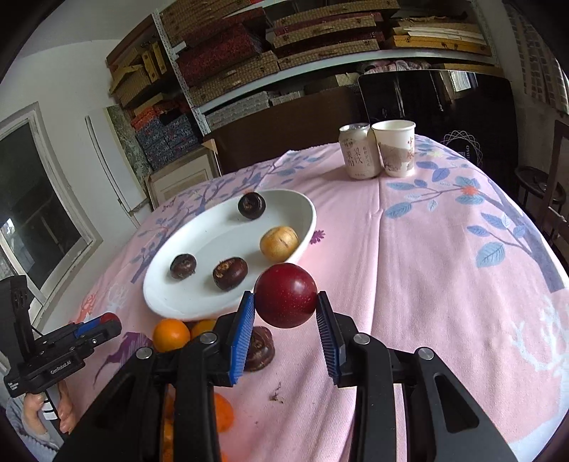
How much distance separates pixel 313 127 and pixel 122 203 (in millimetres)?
1336

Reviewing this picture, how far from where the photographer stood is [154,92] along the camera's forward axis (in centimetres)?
112.6

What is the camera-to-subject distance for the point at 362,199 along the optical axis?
11.91 inches

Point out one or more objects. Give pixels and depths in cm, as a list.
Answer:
- dark plum [285, 296]: 11.6 cm

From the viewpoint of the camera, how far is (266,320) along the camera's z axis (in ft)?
0.409

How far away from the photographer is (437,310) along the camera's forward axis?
0.139m

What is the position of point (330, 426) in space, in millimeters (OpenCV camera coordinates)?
(30, 123, 106)

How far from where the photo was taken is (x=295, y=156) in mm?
558

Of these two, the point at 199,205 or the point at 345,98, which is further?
the point at 345,98

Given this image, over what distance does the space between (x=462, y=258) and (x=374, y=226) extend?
0.114 metres

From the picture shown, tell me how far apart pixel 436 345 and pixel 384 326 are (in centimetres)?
4.7

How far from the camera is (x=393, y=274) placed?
0.608ft

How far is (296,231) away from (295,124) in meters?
0.961

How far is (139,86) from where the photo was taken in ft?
3.199

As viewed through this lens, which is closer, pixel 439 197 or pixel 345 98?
pixel 439 197

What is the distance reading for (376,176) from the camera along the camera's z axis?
0.345 meters

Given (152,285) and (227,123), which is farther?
(227,123)

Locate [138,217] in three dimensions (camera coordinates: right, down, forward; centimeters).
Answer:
(-107.8, -18.0, 133.0)
